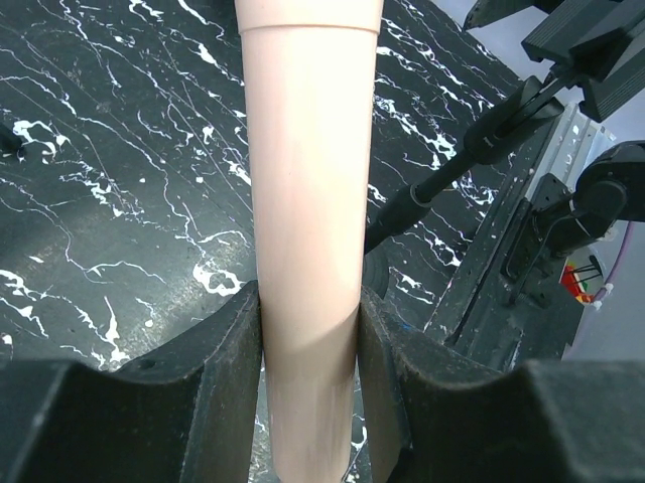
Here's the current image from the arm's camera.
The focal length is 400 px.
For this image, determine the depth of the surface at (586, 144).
0.62 m
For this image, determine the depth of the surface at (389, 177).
0.45 m
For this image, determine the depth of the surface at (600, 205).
0.40 m
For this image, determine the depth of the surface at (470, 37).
0.62 m
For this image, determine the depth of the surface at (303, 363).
0.12 m
